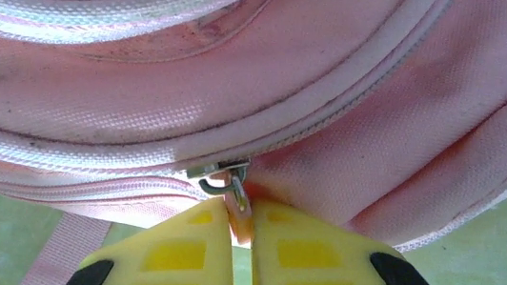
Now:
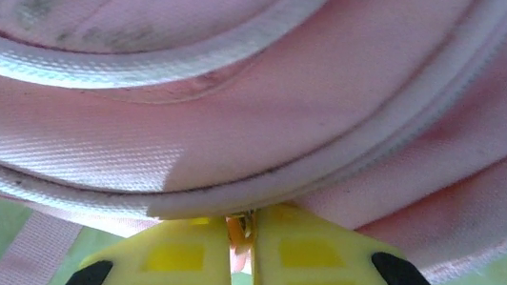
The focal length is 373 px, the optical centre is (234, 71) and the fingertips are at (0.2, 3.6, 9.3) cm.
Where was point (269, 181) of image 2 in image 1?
[281, 109]
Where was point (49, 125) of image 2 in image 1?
[68, 89]
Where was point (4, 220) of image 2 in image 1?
[32, 232]
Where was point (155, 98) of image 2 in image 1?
[167, 55]
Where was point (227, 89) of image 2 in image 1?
[232, 39]
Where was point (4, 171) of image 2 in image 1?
[19, 136]
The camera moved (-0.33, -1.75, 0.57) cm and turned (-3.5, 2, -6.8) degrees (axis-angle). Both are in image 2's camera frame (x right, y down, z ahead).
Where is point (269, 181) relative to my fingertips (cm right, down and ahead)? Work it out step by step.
In image 1: (281, 109)
Lens distortion: small
With the camera's turn undone = (281, 109) rotated by (3.5, -2, 6.8) degrees = (264, 91)
Shift in y = 91 - 181 = -90 px
Pixels from centre = 91 - 71 = 20 px
Depth = (focal length * move down - pixels from centre * move ahead) / shift = (373 * (-1.75) - 20 * 0.57) / (-90) = (-652.75 - 11.4) / (-90) = -664.15 / (-90) = 7.4 cm
Right of the camera = (x - centre x) * depth / focal length = (269 - 234) * 7.4 / 373 = 0.7 cm
Down from the camera = (y - centre y) * depth / focal length = (181 - 71) * 7.4 / 373 = 2.2 cm
From the fingertips = (right, down, depth) - fingertips = (0.7, 2.2, 7.4) - (0.2, 3.6, 9.3) = (0.5, -1.4, -1.9) cm
If I closed now, would that point be between the fingertips? no
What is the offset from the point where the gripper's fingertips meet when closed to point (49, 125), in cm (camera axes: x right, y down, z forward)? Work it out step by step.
In image 1: (68, 89)
Lens distortion: small
With the camera's turn undone = (68, 89) rotated by (3.5, -2, 6.8) degrees = (52, 45)
Shift in y = 45 - 125 = -80 px
Pixels from centre = 45 - 71 = -26 px
Depth = (focal length * move down - pixels from centre * move ahead) / shift = (373 * (-1.75) - (-26) * 0.57) / (-80) = (-652.75 - (-14.82)) / (-80) = -637.93 / (-80) = 8.0 cm
Right of the camera = (x - centre x) * depth / focal length = (49 - 234) * 8.0 / 373 = -4.0 cm
Down from the camera = (y - centre y) * depth / focal length = (125 - 71) * 8.0 / 373 = 1.2 cm
From the fingertips = (right, down, depth) - fingertips = (-4.0, 1.2, 8.0) - (0.2, 3.6, 9.3) = (-4.2, -2.4, -1.3) cm
If I closed now, would that point be between the fingertips? no
